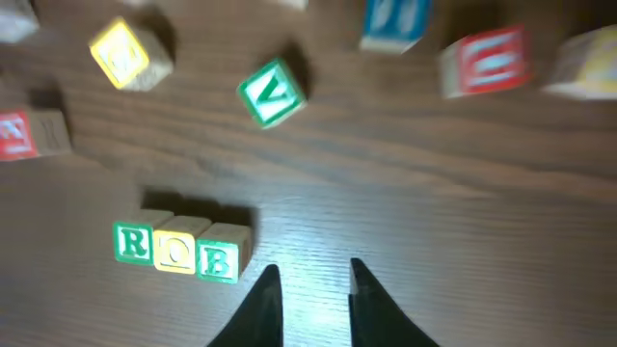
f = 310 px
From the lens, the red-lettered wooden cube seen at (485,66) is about 7 in away.
